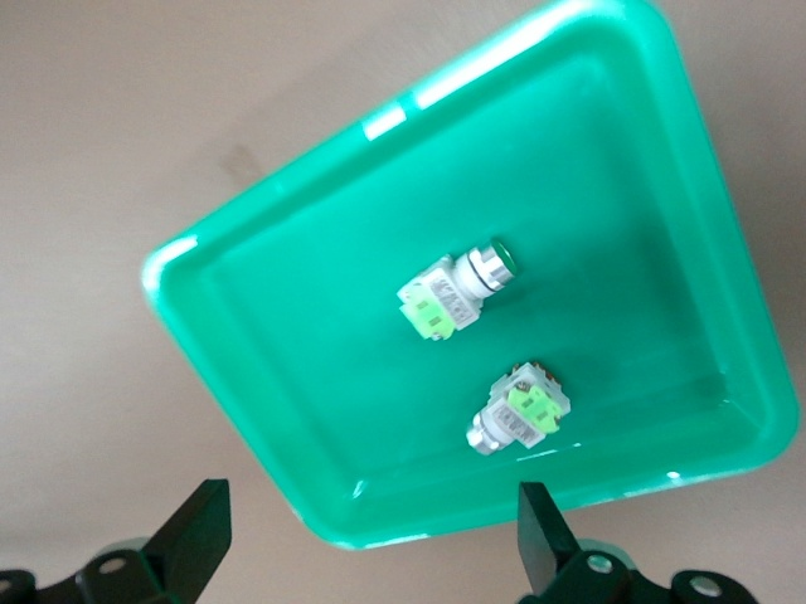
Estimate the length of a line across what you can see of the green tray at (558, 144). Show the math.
Real size ≈ 32.9 cm
Edge pixels: (212, 391), (732, 208)
Size in the image = √((732 - 212)² + (391 - 208)²) = 551 px
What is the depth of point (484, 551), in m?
0.381
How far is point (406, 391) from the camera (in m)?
0.338
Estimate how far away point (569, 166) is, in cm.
25.7
